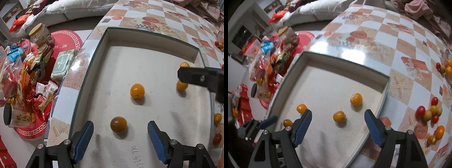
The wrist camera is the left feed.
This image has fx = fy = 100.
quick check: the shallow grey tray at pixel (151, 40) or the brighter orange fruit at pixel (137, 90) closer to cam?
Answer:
The brighter orange fruit.
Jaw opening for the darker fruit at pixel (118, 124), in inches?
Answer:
Around 0.9 inches.
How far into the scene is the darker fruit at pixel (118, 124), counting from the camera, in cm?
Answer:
Around 12.2 centimeters.
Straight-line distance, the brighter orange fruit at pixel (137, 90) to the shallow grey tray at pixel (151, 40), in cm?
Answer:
Around 12.5 centimeters.
